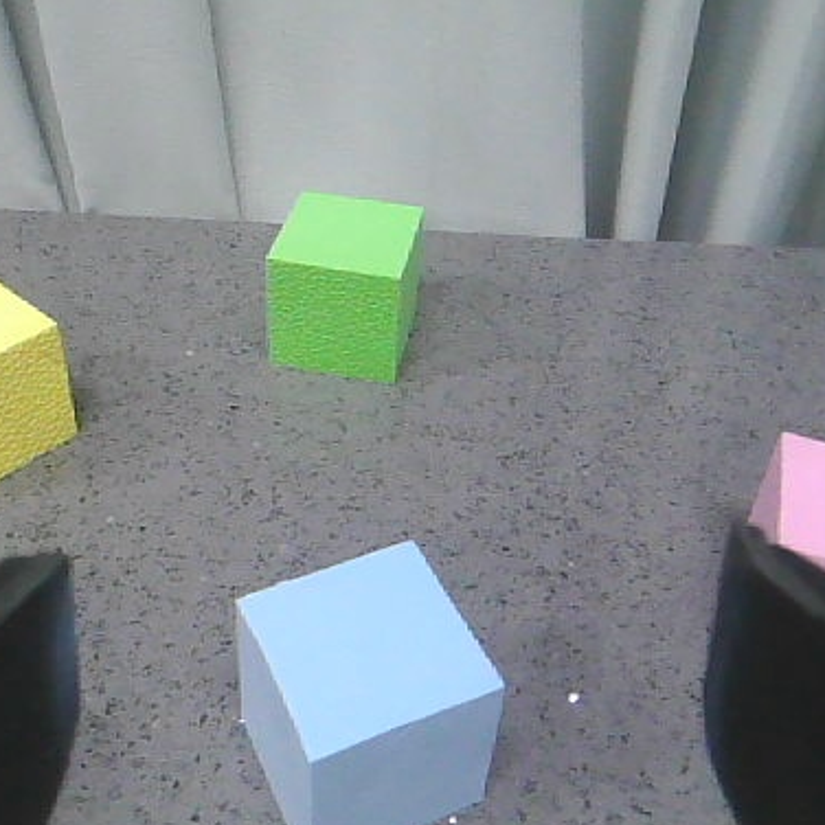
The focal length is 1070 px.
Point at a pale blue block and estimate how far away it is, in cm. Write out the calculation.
Pixel: (369, 681)
Edges: (318, 573), (424, 824)
Span in pixels = sqrt((424 - 318)^2 + (824 - 573)^2) = 272 px
Real span ≈ 8.3 cm
Distance from the camera = focal length * real span / span in pixels = 1070 * 8.3 / 272 = 32.7 cm
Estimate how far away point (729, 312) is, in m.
0.56
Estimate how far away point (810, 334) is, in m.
0.55
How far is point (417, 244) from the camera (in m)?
0.50
